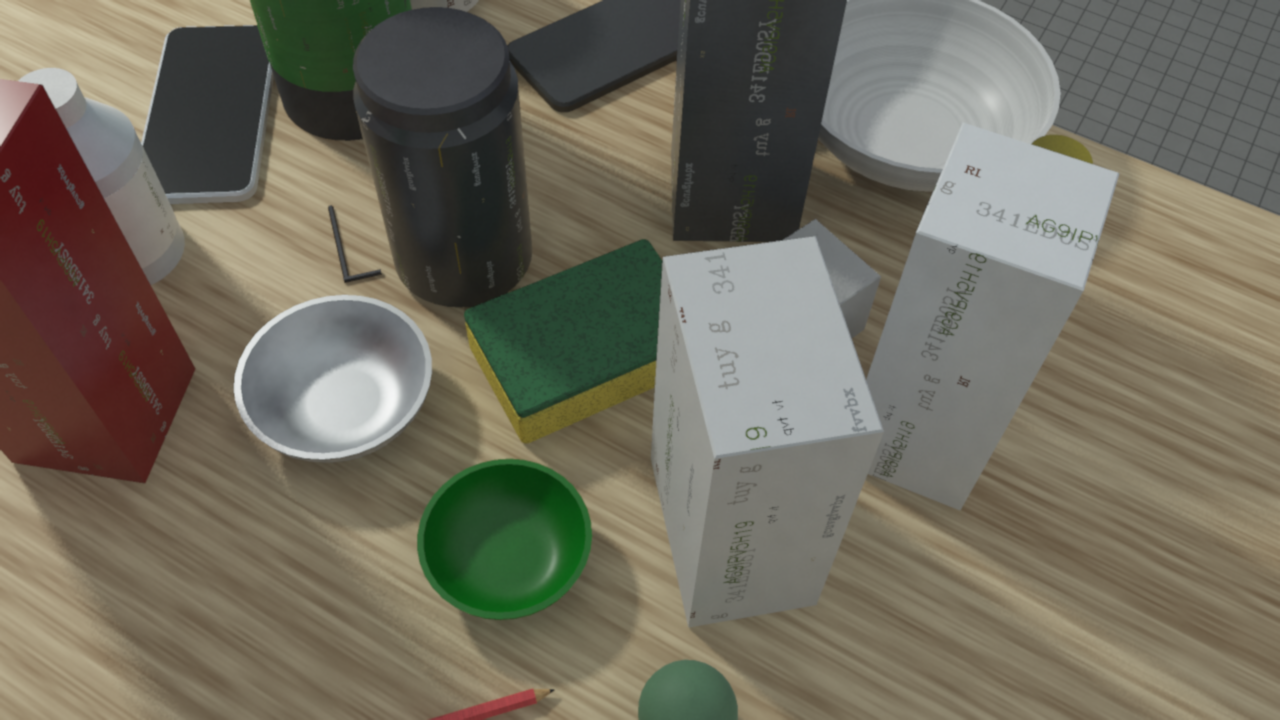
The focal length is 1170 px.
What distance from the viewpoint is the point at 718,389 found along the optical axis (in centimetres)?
42.3

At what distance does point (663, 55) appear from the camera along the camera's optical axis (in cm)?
74.3

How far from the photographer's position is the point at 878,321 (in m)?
0.643

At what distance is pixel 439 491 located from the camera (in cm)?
55.2

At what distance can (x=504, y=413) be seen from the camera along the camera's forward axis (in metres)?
0.605

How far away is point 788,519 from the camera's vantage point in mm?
463

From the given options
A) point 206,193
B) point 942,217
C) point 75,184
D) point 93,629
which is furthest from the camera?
point 206,193

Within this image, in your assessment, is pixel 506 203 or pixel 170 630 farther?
pixel 506 203

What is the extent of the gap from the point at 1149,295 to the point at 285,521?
1.571ft

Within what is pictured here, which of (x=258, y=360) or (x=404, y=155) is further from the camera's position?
(x=258, y=360)

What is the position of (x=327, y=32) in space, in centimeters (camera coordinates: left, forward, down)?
(17.0, 63.9, -17.8)

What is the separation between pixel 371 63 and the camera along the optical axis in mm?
534

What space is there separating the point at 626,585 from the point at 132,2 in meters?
0.520

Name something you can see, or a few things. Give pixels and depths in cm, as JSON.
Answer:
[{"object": "bowl", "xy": [504, 539], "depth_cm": 56.2}, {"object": "jar", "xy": [446, 153], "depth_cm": 53.6}]

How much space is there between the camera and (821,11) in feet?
1.750

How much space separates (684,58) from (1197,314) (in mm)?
322

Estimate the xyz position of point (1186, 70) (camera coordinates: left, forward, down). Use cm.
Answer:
(-78.2, 168.1, -41.4)

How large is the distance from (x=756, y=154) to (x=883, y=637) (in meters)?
0.250
